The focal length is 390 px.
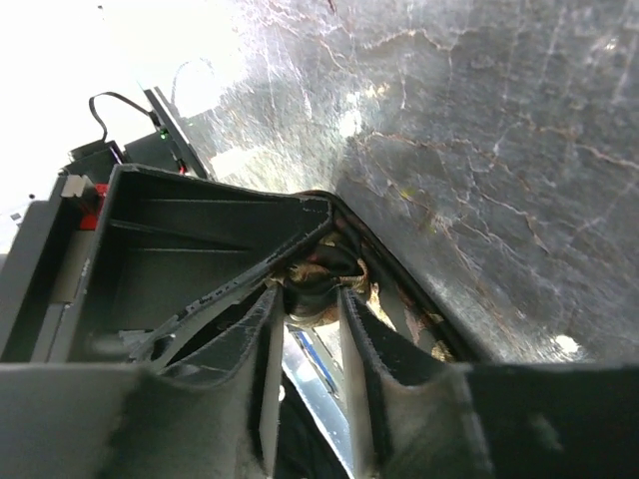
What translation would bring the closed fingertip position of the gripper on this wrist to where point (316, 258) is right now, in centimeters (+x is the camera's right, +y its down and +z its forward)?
(0.1, -1.3, 0.4)

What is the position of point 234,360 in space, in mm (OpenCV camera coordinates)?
(-17, 25, 80)

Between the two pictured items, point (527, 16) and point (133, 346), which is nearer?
point (527, 16)

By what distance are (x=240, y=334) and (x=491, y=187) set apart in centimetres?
6.8

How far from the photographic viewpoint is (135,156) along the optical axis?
487 mm

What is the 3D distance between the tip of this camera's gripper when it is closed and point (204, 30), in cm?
15.3

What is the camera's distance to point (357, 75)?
0.107 m

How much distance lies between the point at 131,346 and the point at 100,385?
0.288ft

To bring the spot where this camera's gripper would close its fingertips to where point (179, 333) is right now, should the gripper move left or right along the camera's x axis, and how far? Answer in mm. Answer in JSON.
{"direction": "left", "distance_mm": 41}

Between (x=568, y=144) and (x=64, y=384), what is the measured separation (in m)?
0.077

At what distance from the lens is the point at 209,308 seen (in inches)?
4.98

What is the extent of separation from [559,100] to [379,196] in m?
0.070

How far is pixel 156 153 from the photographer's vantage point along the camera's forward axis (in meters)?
0.494

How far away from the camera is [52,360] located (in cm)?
10.3

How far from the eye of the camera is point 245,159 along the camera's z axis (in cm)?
26.2

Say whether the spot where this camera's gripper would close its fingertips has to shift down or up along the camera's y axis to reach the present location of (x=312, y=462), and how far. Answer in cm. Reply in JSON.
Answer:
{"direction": "down", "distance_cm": 49.9}

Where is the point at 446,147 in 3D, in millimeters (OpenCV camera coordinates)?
(30, -22, 90)

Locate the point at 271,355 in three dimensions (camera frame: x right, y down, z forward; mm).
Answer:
(-12, 29, 99)

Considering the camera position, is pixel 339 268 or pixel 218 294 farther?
pixel 339 268

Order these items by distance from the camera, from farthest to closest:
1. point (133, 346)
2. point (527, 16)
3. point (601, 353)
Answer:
point (133, 346) → point (601, 353) → point (527, 16)

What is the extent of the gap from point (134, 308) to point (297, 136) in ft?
0.303

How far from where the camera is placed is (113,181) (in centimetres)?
13.3

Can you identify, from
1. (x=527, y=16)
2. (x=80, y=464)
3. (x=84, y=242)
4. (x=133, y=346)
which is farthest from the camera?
(x=84, y=242)

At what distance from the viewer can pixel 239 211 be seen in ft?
0.490

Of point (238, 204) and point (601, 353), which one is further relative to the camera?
point (238, 204)

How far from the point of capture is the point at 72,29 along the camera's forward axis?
61.6 centimetres

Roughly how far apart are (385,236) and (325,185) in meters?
0.039
